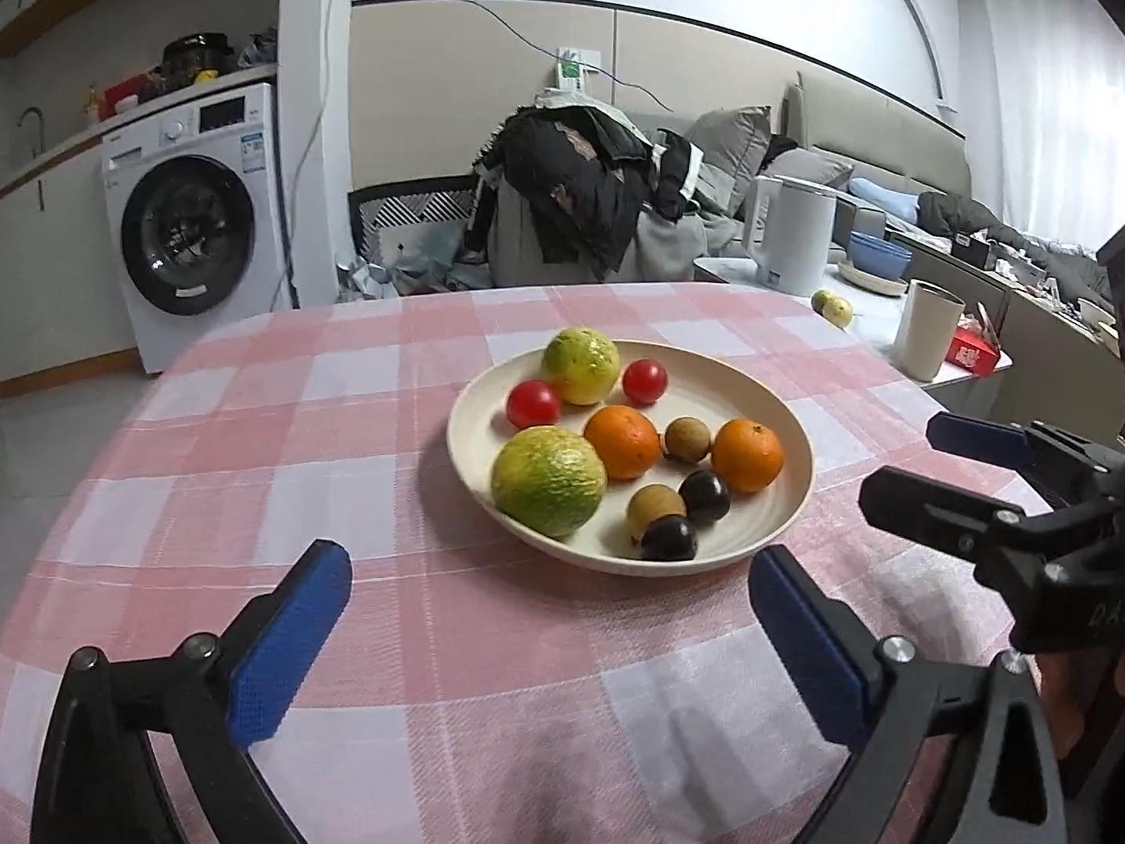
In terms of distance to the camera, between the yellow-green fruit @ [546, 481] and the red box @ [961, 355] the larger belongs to the red box.
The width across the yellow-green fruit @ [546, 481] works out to 2.1 inches.
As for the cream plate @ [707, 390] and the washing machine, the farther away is the washing machine.
